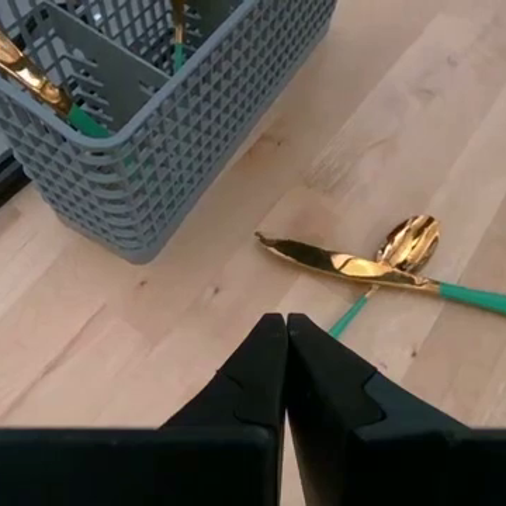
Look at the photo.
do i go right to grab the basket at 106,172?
no

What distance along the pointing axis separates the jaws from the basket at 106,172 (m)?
Close to 0.135 m.

